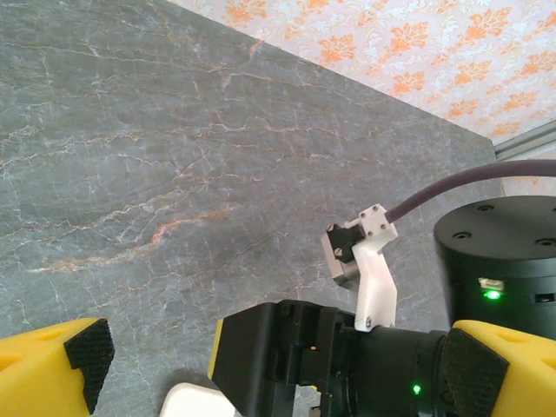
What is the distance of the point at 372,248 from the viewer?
8.67 inches

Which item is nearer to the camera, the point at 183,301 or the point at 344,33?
the point at 183,301

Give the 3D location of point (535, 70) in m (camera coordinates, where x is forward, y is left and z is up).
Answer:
(0.518, -0.400, 0.212)

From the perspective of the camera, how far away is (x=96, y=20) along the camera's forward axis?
13.44 inches

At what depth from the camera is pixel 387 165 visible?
1.665ft

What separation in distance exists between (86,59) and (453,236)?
1.148 ft

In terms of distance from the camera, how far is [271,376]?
183 millimetres

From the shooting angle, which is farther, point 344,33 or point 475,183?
point 475,183

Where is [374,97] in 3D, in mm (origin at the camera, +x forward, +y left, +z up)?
(541, -161, 177)

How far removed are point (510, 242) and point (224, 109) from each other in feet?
1.074

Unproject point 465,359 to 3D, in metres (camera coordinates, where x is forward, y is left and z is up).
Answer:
(0.082, -0.046, -0.036)

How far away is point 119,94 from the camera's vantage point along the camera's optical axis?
1.088 ft

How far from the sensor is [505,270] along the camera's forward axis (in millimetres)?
114

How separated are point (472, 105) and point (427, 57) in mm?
173

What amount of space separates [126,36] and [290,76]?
0.205 metres

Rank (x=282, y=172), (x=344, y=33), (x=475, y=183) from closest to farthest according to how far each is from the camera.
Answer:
(x=282, y=172) < (x=344, y=33) < (x=475, y=183)

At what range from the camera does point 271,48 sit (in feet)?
1.495

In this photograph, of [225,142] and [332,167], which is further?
[332,167]

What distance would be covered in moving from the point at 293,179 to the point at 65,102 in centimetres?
24.3

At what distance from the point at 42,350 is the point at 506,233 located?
0.489ft

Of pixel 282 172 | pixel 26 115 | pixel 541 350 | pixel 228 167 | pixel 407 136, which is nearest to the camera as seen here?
pixel 541 350

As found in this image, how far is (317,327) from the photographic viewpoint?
0.634 ft

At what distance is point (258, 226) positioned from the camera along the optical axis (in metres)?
0.368
